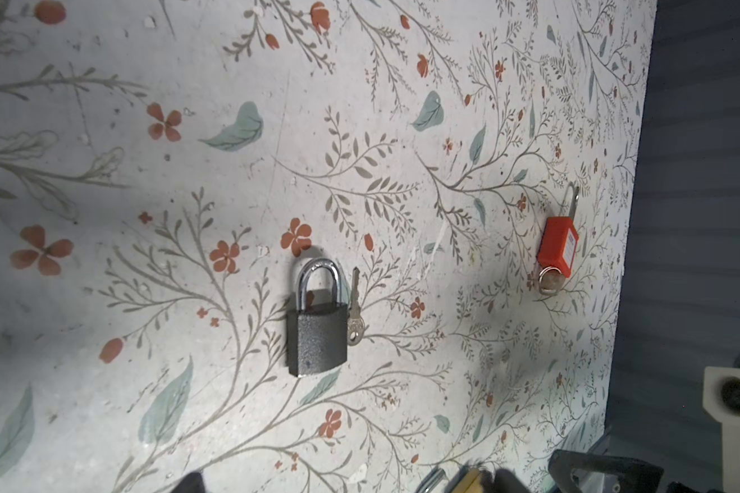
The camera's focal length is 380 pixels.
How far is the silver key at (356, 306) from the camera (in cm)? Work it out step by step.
Actual size ≈ 4.0 cm
Opposite edges: (356, 267), (356, 344)
Size in the image = 344 - 267 = 77 px
Distance from the camera = focal length * actual size / size in the image = 380 * 4.0 / 77 = 19.7 cm
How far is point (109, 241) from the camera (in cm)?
12.6
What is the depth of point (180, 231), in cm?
14.1
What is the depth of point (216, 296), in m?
0.153
